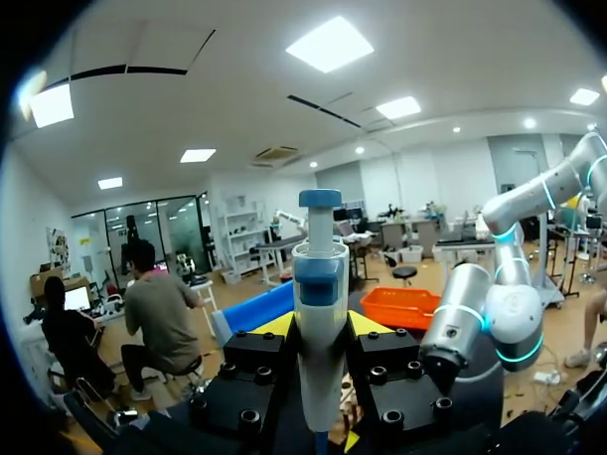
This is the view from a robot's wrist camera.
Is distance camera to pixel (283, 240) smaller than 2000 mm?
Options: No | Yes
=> No
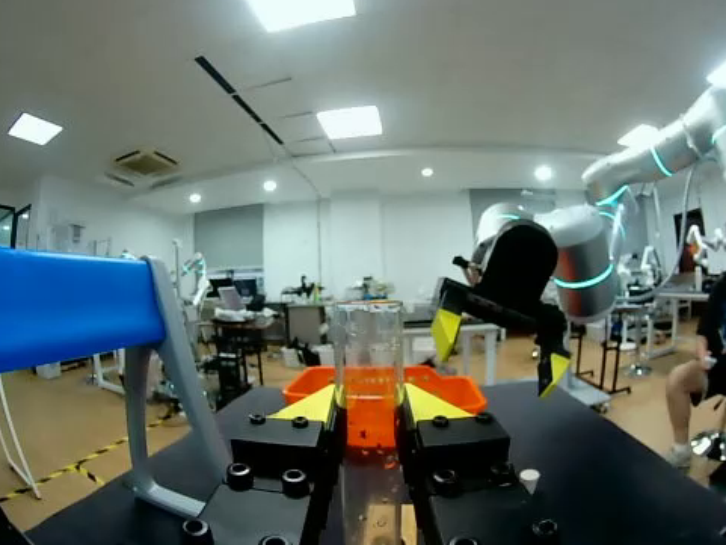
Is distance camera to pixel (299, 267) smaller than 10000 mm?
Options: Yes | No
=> Yes
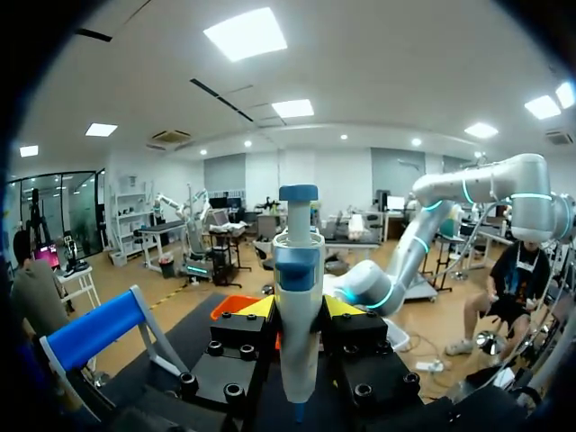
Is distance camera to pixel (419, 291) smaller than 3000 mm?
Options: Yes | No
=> Yes
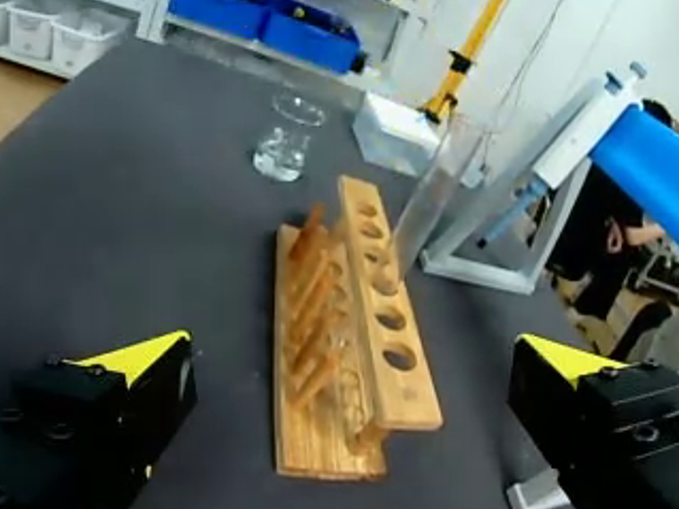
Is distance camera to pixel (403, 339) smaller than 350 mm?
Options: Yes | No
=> Yes
